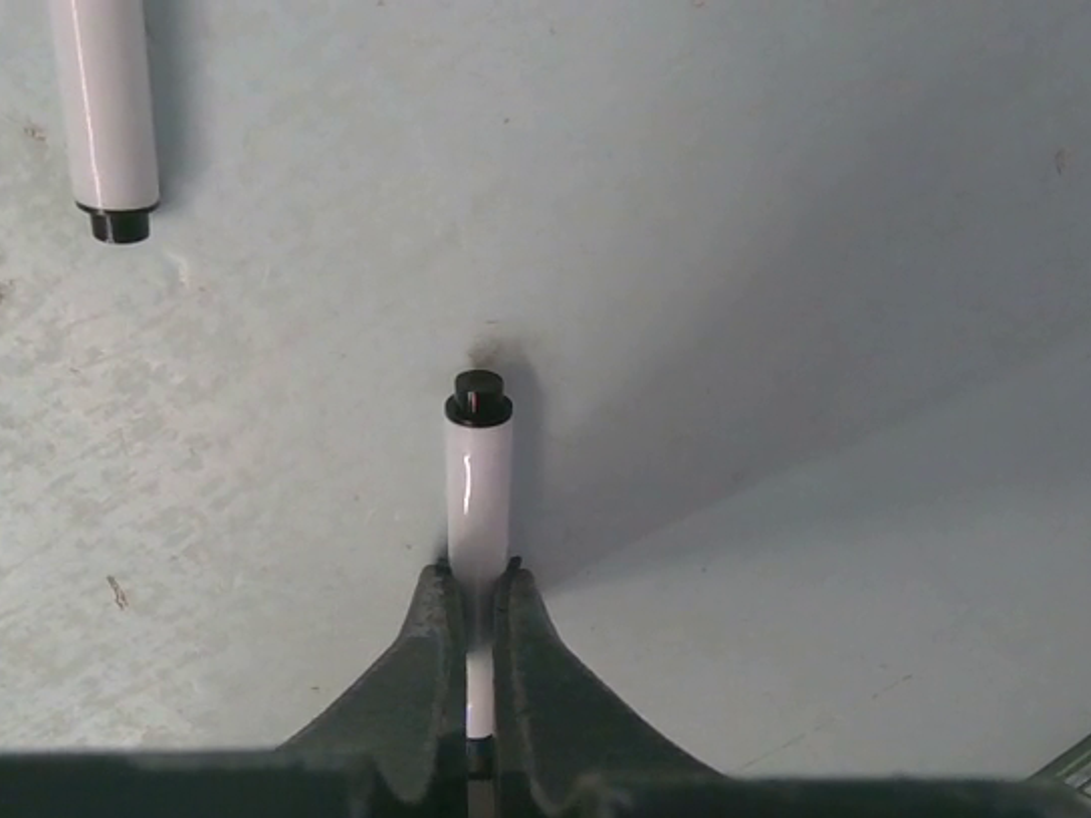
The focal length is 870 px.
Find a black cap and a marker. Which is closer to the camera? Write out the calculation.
Black cap: pixel (475, 406), depth ~ 12.5 cm
Marker: pixel (97, 181), depth ~ 10.2 cm
Depths: 10.2 < 12.5
Closer: marker
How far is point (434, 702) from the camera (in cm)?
8.8
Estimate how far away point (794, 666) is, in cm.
16.7
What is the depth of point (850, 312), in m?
0.12
